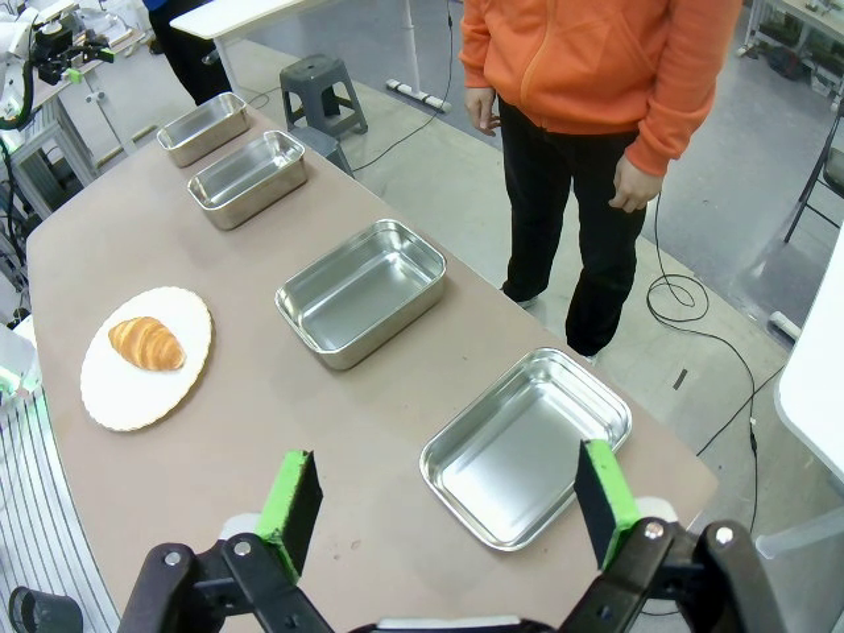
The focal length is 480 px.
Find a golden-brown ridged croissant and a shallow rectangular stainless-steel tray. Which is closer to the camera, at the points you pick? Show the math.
Golden-brown ridged croissant: at (141, 339), depth ≈ 54.6 cm
Shallow rectangular stainless-steel tray: at (503, 464), depth ≈ 45.3 cm
Depths: 45.3 < 54.6
Closer to the camera: shallow rectangular stainless-steel tray
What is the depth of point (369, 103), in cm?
242.9
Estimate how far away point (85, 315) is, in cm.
63.7
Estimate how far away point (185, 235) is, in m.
0.702
